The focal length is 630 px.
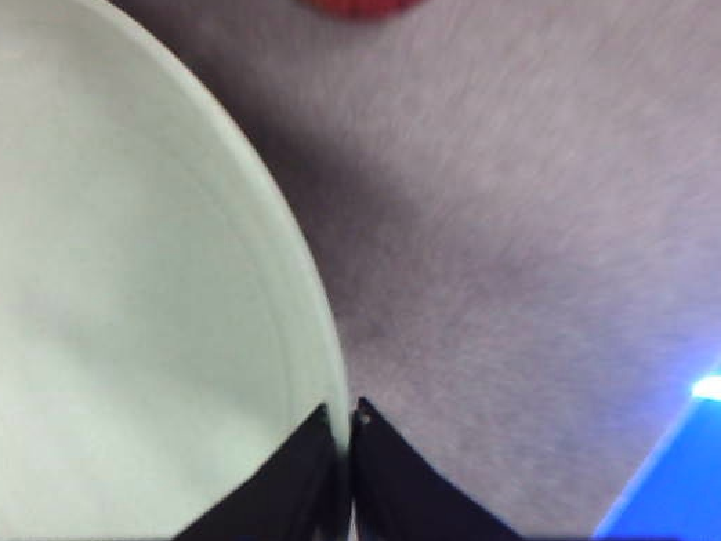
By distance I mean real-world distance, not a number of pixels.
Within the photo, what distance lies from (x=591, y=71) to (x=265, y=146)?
0.116 m

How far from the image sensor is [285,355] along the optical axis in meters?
0.141

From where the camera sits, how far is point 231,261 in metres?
0.143

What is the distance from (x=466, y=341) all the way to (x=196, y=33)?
0.148m

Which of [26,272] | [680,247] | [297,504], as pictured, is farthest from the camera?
[680,247]

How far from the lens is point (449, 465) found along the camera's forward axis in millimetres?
221

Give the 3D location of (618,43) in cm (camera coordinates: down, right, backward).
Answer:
(-7.7, 8.8, -22.0)

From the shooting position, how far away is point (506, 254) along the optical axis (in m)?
0.219

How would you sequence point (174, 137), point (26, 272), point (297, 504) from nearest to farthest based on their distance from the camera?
point (297, 504)
point (174, 137)
point (26, 272)

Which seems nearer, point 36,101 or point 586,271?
point 36,101

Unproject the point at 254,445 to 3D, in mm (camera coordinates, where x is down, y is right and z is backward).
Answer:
(43, -26, -152)

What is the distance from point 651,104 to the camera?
0.715ft

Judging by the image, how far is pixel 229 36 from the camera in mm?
231

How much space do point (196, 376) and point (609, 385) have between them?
140mm

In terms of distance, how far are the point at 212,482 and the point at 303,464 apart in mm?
74

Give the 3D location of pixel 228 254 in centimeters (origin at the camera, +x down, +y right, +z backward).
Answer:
(-0.4, -3.0, -14.3)

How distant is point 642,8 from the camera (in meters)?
0.220

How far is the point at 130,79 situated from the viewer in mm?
137

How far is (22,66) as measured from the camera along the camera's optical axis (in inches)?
5.97

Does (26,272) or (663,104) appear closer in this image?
(26,272)

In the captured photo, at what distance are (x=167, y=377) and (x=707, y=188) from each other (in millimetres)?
184
